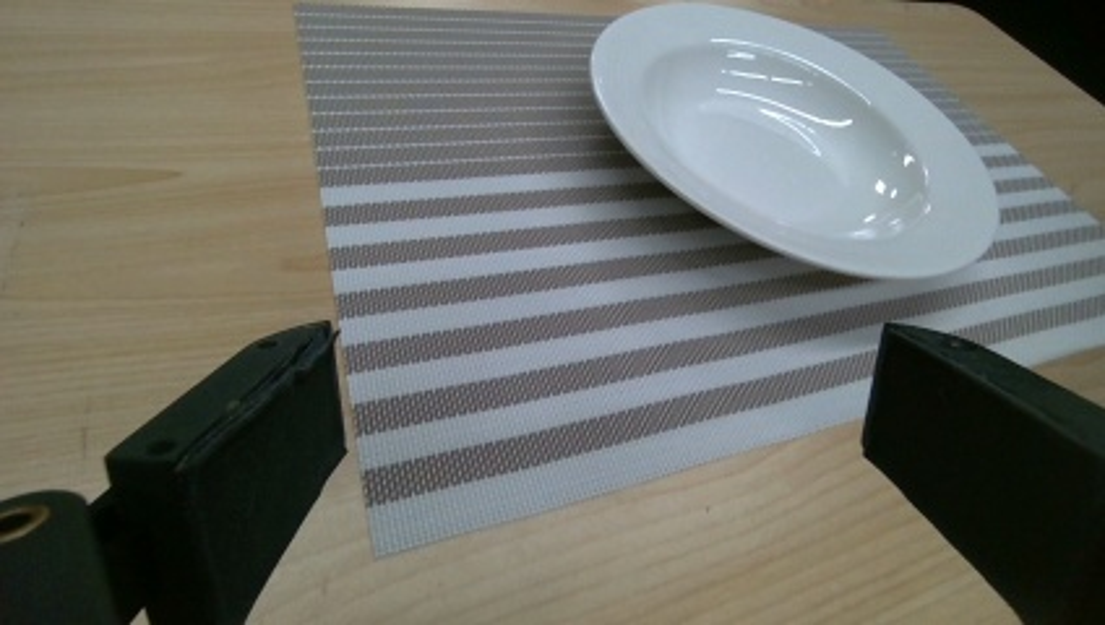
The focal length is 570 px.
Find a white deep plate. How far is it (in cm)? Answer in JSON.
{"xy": [796, 128], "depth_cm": 32.4}
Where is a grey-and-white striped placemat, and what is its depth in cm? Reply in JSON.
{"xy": [522, 298], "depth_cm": 21.8}
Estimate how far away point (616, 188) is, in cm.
26.9
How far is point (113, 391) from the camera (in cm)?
16.3
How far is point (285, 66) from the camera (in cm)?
27.0
